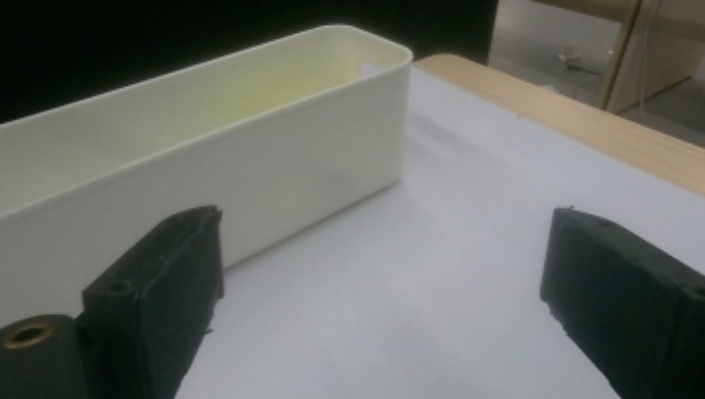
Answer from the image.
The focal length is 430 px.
> Compute the norm of the vector from the surface at (189,71) to the surface at (505,103). Give it in cm. Format: JSON
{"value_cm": 32.0}
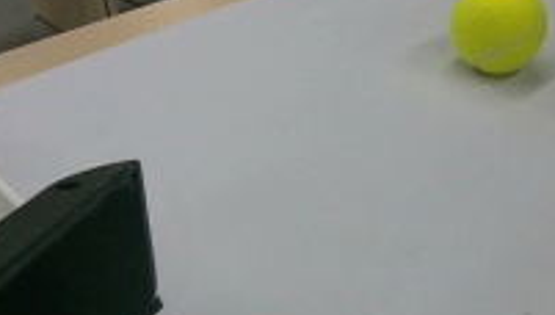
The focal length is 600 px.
> Compute the norm of the vector from the surface at (81,51) to the surface at (164,266). Give it in cm. Format: JSON
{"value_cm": 29.3}
